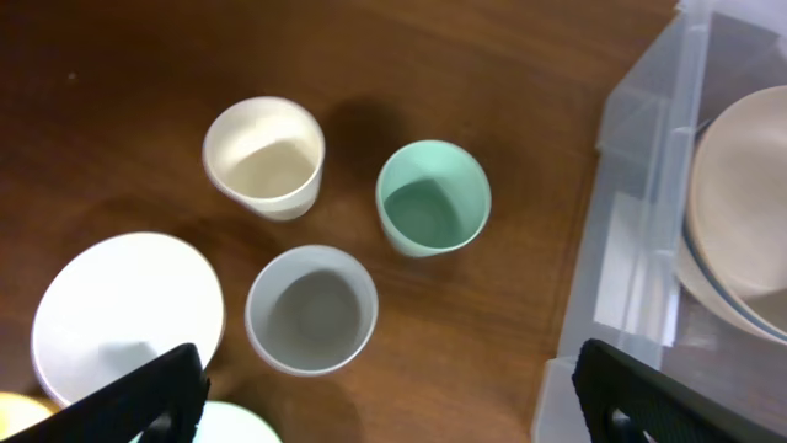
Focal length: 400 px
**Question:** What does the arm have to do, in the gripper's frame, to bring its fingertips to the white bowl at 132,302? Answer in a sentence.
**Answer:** It's 0.205 m left, 0.119 m down and 0.179 m forward in the gripper's frame.

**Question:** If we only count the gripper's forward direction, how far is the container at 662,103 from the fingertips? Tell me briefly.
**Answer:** About 0.217 m along the axis.

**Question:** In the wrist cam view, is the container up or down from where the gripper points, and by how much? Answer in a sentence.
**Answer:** Moving 0.025 m up aligns it.

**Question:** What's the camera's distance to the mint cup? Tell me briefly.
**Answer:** Close to 0.334 m.

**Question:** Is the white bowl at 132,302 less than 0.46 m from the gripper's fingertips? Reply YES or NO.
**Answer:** YES

